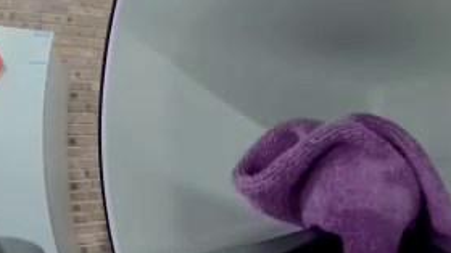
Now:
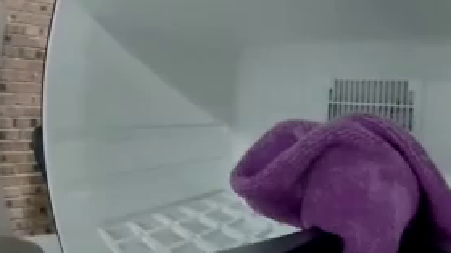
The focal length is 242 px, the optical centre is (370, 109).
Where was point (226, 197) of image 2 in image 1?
out of view
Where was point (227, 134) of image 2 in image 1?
hidden
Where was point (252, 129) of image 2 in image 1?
hidden
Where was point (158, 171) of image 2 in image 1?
out of view
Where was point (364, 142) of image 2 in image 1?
moved
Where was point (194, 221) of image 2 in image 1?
out of view
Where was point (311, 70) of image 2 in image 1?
out of view
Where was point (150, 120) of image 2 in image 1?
hidden
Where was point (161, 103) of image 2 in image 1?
hidden
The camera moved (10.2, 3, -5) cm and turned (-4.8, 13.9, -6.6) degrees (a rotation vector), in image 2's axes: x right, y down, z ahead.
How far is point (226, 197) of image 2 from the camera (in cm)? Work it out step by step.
Same point in image 1: out of view, so can't triangulate
Estimated depth ≈ 25.2 cm
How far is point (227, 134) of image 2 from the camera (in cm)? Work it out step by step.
Same point in image 1: hidden, so can't triangulate
Estimated depth ≈ 27.1 cm
